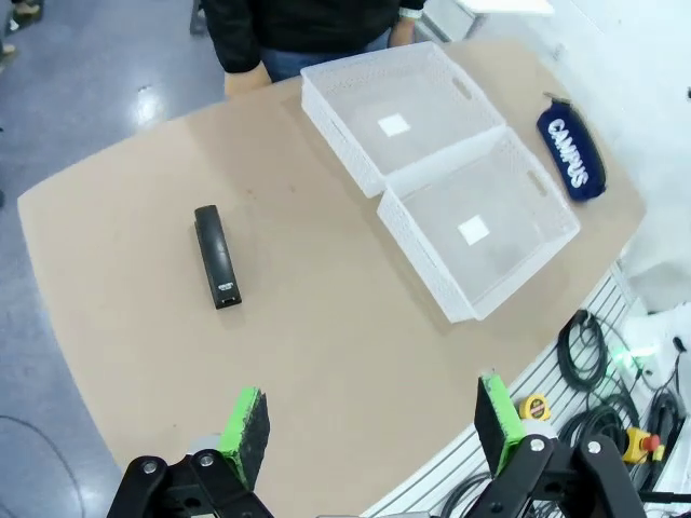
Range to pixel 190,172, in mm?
488 mm

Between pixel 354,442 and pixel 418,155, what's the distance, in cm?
44.6 cm

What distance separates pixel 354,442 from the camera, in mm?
443 mm

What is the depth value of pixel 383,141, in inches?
23.5 in

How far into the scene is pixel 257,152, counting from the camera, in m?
0.527 m

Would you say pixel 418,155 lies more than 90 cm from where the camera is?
no

